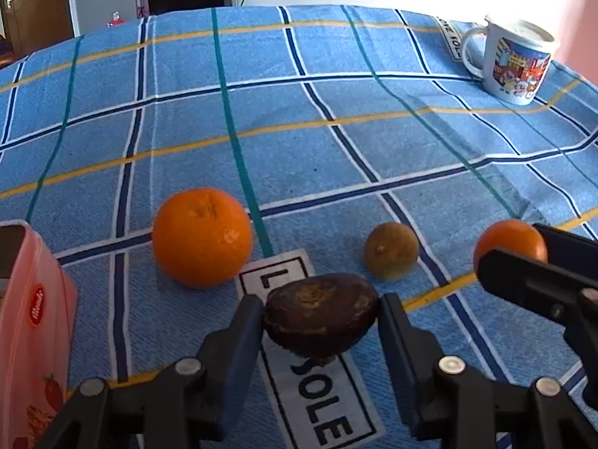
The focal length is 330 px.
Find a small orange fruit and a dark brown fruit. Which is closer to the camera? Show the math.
Small orange fruit: at (200, 235), depth: about 13.0 cm
Dark brown fruit: at (318, 316), depth: about 10.7 cm
Depths: 10.7 < 13.0
Answer: dark brown fruit
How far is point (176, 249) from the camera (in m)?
0.128
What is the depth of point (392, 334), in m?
0.095
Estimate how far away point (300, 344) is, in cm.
10.6
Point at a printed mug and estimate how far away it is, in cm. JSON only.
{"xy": [518, 50], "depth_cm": 29.1}
